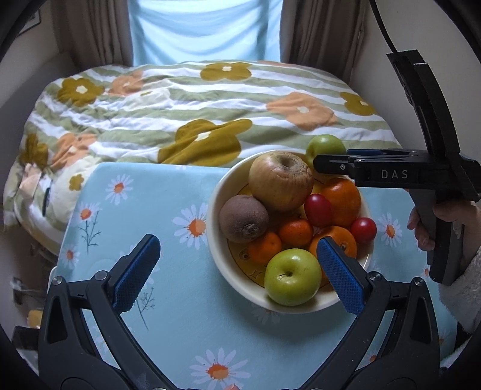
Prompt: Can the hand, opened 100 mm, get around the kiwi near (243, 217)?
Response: Yes.

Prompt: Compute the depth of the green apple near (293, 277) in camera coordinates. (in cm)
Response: The camera is 13.3 cm from the green apple near (293, 277).

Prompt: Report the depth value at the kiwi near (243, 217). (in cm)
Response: About 16.8 cm.

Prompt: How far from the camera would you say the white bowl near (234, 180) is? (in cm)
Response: 22.6 cm.

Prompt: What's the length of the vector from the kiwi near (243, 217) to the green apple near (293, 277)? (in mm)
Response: About 70 mm, straight-line.

